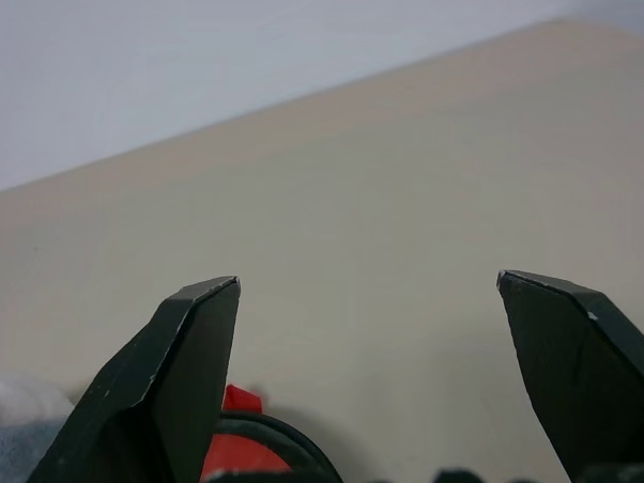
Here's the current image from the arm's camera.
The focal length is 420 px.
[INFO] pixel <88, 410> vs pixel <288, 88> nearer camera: pixel <88, 410>
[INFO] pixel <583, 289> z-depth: 7.9 centimeters
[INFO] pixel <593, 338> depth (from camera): 6.8 centimeters
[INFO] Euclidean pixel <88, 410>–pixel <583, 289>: 8.6 centimeters
